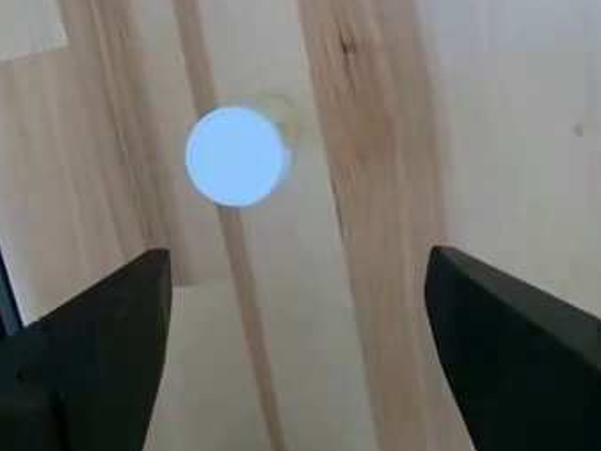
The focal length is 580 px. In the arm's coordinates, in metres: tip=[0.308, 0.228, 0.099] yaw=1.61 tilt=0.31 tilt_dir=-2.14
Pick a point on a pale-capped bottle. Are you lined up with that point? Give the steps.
Pale-capped bottle: at (240, 157)
Spot straight below the gripper: (349, 175)
Gap right in the picture ≈ -0.023 m
Gap up in the picture ≈ 0.015 m
Picture right, in the arm's axes = (cos(yaw), sin(yaw)) = (cos(1.61), sin(1.61)) = (-0.039, 0.999)
Picture up, in the arm's axes = (-sin(yaw), cos(yaw)) = (-0.999, -0.039)
Move = gap right · picture right + gap up · picture up = -0.023 · (-0.039, 0.999) + 0.015 · (-0.999, -0.039) = (-0.014, -0.024) m
Target = tip + move = (0.308, 0.228) + (-0.014, -0.024) = (0.294, 0.204) m
Distance to move = √((-0.014)² + (-0.024)²) = 0.028 m
Lined up (within 0.02 m)? 0.028 ≥ 0.02, so no
